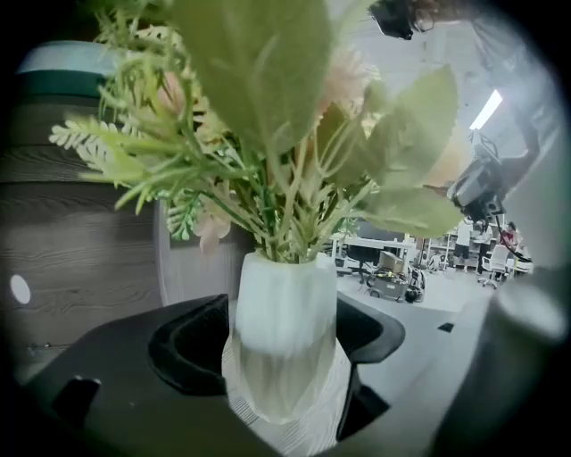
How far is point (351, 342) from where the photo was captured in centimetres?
6.7

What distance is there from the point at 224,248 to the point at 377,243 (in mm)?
1989

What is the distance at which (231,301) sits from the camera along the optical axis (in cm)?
31.3

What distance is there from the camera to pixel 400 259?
1.566 meters

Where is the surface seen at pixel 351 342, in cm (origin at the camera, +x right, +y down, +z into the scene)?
(4.4, 7.5, 6.8)

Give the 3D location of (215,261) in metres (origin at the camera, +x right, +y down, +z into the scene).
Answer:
(-0.152, 0.071, 0.273)

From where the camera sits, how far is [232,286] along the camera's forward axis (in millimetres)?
317

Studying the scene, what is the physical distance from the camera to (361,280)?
6.264ft

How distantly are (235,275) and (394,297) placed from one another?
1818 millimetres

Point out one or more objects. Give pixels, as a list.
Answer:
- white faceted vase [284,336]
- pale wood-grain table [315,433]

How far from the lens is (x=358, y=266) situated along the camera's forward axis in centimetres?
219.4

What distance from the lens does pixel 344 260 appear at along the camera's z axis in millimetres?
2292

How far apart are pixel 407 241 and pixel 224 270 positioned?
7.225ft

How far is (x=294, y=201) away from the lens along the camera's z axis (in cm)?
8.3
